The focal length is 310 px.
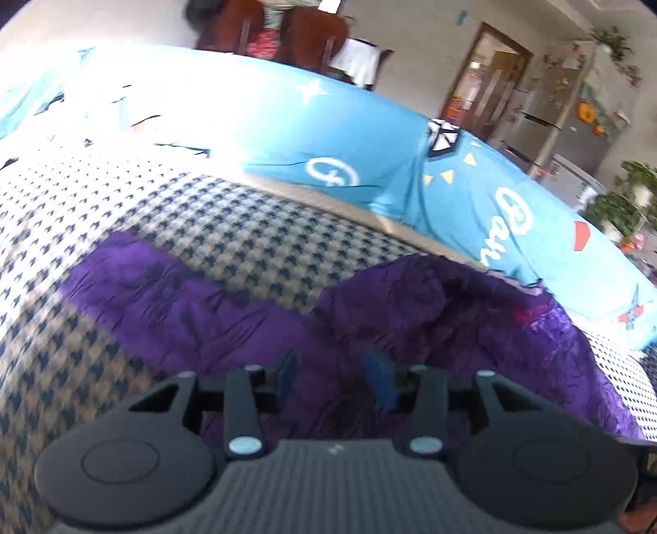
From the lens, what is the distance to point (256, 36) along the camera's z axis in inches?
44.97

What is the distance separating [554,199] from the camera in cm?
42.2

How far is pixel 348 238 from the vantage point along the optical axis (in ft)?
1.253

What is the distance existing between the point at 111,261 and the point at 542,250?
606 millimetres

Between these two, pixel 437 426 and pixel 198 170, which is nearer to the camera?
pixel 437 426

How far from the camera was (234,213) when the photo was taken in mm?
346

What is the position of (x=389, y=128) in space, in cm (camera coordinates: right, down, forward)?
(7.6, -22.1, 39.2)

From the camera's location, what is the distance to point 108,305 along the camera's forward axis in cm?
20.5

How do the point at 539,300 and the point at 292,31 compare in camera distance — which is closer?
the point at 539,300

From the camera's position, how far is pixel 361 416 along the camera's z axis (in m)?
0.215

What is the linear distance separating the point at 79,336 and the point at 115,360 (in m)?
0.041

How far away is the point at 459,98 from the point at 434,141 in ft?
14.067

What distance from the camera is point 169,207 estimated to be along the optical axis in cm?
31.6

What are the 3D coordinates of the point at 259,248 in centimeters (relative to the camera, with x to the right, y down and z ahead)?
(-8.0, -3.7, 31.7)

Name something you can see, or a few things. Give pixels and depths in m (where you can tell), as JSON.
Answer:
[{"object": "doorway", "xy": [488, 77], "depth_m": 3.349}, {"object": "houndstooth cover", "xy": [61, 230]}]

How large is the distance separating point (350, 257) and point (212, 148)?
0.276 m

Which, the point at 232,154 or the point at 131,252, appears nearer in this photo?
the point at 131,252

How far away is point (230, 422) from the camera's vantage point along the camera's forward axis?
0.223 feet
